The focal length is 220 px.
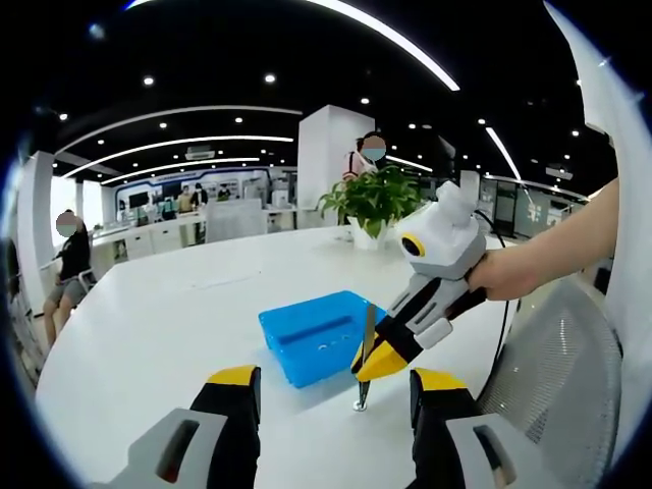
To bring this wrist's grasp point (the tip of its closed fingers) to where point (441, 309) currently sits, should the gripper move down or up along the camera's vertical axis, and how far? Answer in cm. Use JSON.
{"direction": "up", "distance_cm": 2.0}

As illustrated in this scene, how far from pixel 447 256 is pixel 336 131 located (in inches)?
127.21

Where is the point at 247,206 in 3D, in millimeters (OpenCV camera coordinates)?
(-715, -457, 1554)

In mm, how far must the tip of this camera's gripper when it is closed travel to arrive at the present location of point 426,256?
122

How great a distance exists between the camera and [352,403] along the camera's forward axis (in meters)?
0.21

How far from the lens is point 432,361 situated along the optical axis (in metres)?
0.27

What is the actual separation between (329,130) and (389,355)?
3.22m

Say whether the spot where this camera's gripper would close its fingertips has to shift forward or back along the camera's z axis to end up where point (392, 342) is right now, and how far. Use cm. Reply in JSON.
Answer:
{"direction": "forward", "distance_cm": 6.3}

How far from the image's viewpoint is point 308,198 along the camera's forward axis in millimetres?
3291

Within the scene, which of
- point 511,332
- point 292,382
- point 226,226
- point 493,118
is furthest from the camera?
point 493,118

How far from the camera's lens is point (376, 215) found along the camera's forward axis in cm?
75.1

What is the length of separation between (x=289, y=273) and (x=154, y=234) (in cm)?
225.3

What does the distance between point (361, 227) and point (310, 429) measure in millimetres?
697

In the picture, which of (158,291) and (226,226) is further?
(226,226)

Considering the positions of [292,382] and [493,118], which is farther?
[493,118]

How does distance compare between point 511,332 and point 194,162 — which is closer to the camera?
point 511,332

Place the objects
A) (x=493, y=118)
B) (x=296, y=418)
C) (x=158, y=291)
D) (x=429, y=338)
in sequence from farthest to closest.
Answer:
(x=493, y=118), (x=158, y=291), (x=296, y=418), (x=429, y=338)

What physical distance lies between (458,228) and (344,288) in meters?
0.37

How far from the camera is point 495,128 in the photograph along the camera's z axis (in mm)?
2428

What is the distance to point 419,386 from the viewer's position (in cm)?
8.4

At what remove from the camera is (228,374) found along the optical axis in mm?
86

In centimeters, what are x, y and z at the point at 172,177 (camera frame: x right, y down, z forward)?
(-384.2, -201.5, 362.6)

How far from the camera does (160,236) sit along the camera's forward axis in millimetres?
1793

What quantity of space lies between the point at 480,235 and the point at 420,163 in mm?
4990

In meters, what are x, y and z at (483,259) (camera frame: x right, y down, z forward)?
(0.138, -0.005, 0.170)

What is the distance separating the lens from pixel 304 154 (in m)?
3.24

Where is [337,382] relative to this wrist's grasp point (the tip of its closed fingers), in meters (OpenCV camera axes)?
(-0.003, 0.091, 0.127)
